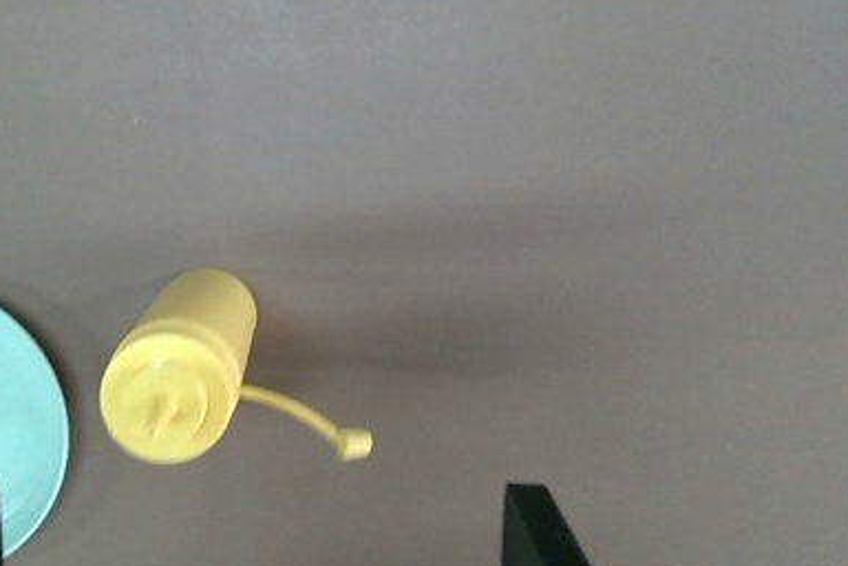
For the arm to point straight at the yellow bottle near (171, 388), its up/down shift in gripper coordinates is 54 millimeters down.
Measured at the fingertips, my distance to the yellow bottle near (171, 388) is 232 millimeters.
